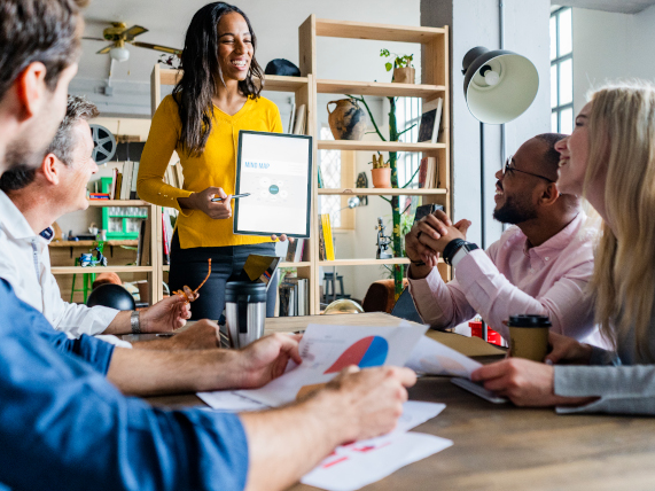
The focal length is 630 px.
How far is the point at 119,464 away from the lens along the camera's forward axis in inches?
19.4

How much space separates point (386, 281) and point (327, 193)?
30.0 inches

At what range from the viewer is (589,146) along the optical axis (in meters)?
1.34

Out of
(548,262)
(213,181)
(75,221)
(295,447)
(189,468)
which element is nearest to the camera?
(189,468)

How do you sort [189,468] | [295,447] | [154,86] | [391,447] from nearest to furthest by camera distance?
1. [189,468]
2. [295,447]
3. [391,447]
4. [154,86]

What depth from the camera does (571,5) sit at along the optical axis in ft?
14.7

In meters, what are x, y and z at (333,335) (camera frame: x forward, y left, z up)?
(1.08, -0.01, -0.15)

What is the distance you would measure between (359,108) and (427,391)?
3370mm

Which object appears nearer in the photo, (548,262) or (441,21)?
(548,262)

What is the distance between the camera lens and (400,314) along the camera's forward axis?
2.17m

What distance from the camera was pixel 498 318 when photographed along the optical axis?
5.34ft

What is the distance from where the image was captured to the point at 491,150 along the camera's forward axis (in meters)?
3.94

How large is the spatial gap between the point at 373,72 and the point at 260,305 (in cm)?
779

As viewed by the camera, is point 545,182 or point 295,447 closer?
point 295,447

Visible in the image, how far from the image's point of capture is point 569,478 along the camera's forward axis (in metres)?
0.65

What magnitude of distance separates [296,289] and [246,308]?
10.0 ft

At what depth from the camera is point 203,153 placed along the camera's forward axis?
2.32m

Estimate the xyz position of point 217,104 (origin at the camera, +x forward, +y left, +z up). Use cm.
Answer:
(239, 42, 54)

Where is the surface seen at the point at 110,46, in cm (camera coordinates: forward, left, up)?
(681, 237, 217)

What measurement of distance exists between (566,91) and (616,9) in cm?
136

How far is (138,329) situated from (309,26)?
2721mm

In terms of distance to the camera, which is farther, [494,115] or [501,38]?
[501,38]

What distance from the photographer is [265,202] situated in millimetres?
2287
